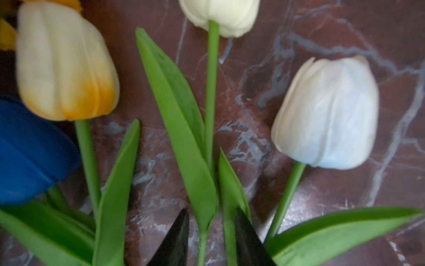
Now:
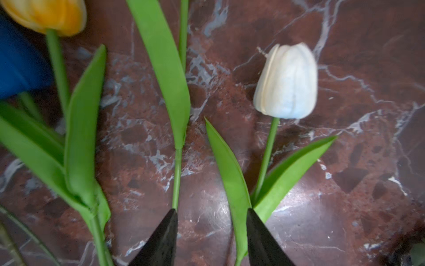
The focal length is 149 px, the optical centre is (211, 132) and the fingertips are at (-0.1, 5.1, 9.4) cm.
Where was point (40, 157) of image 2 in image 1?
[65, 261]
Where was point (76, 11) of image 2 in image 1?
[110, 95]
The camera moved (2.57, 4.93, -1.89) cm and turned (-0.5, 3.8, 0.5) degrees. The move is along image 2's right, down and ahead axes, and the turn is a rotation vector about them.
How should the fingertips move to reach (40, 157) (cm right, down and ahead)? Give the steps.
In image 1: (65, 261)
Lens distortion: small
With the camera's turn undone = (65, 261) rotated by (0.5, -3.8, -0.5) degrees = (47, 269)
Parallax in y = 269 - 157 = 112 px
Pixels from centre = 269 - 132 = 137 px
Depth = (focal length · move down - pixels from centre · move ahead) / parallax = (149 · 4.93 - 137 · (-1.89)) / 112 = (734.57 - (-258.93)) / 112 = 993.5 / 112 = 8.9 cm
Right of the camera = (x - centre x) · depth / focal length = (40 - 211) · 8.9 / 149 = -10.2 cm
Down from the camera = (y - centre y) · depth / focal length = (157 - 132) · 8.9 / 149 = 1.5 cm
From the fingertips = (right, down, depth) - fingertips = (-10.2, 1.5, 8.9) - (-0.1, 5.1, 9.4) = (-10.1, -3.6, -0.5) cm
Would the fingertips close on that exact spot? no
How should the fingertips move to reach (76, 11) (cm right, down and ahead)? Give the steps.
In image 1: (110, 95)
Lens distortion: small
With the camera's turn undone = (110, 95) rotated by (0.5, -3.8, -0.5) degrees = (94, 93)
Parallax in y = 93 - 11 = 82 px
Pixels from centre = 93 - 132 = -39 px
Depth = (focal length · move down - pixels from centre · move ahead) / parallax = (149 · 4.93 - (-39) · (-1.89)) / 82 = (734.57 - 73.71) / 82 = 660.86 / 82 = 8.1 cm
Right of the camera ≈ -7.3 cm
Down from the camera ≈ -6.1 cm
From the fingertips = (right, down, depth) - fingertips = (-7.3, -6.1, 8.1) - (-0.1, 5.1, 9.4) = (-7.2, -11.2, -1.3) cm
Would the fingertips close on that exact spot? no
